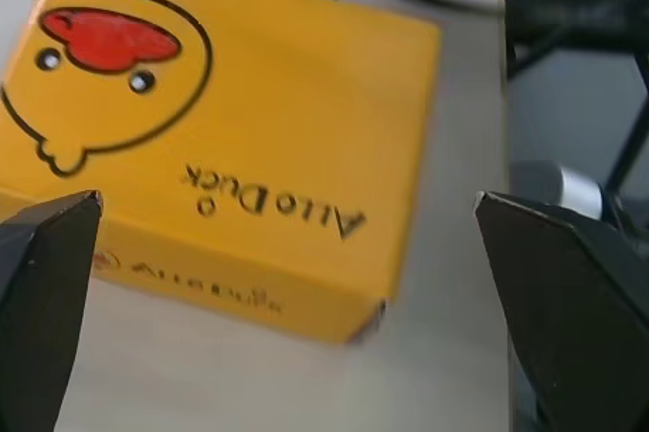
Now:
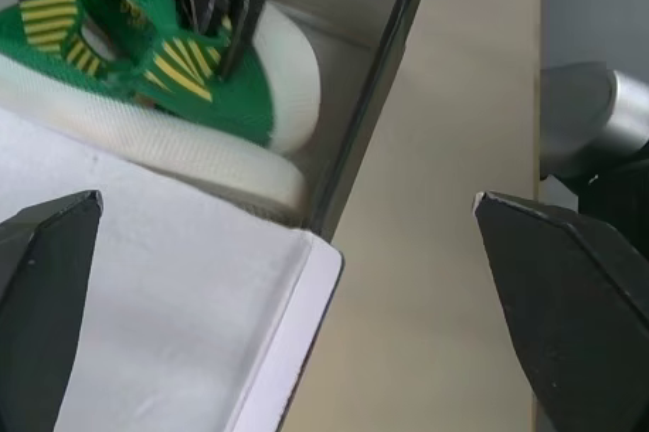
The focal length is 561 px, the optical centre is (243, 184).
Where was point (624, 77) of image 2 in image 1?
[570, 172]
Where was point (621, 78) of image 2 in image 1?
[567, 174]
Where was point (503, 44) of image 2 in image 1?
[468, 144]
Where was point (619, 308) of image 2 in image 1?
on the gripper
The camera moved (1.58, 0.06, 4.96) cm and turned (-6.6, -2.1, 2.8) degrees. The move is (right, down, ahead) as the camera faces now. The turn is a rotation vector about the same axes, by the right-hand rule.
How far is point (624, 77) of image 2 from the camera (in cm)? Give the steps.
Same point in image 1: (570, 172)
Lens distortion: small
With the camera's turn undone = (570, 172) rotated by (6.6, 2.1, -2.8) degrees = (599, 89)
Disparity in x = 599 − 624 = -25 px
Pixels from centre = 599 − 243 = 356 px
Depth = (focal length × move right − pixels from centre × move ahead) / disparity = (561 × 1.58 − 356 × 4.96) / (-25) = (886.38 − 1765.76) / (-25) = -879.38 / (-25) = 35.2 cm
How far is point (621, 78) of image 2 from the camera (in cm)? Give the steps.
Same point in image 1: (567, 174)
Lens distortion: small
With the camera's turn undone = (567, 174) rotated by (6.6, 2.1, -2.8) degrees = (596, 91)
Disparity in x = 596 − 621 = -25 px
Pixels from centre = 596 − 243 = 353 px
Depth = (focal length × move right − pixels from centre × move ahead) / disparity = (561 × 1.58 − 353 × 4.96) / (-25) = (886.38 − 1750.88) / (-25) = -864.5 / (-25) = 34.6 cm
